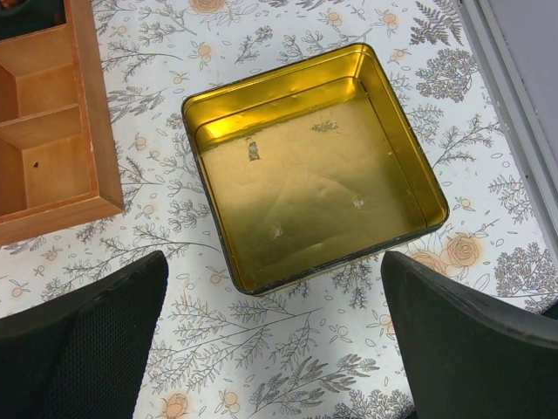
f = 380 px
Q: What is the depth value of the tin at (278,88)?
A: 341 millimetres.
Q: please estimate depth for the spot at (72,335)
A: 81 millimetres.
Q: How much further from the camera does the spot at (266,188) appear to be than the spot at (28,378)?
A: 274 millimetres.
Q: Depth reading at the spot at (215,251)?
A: 330 millimetres.
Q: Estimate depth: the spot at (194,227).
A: 337 millimetres.
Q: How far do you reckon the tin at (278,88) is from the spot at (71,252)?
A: 236 millimetres.
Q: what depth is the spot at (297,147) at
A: 350 millimetres.
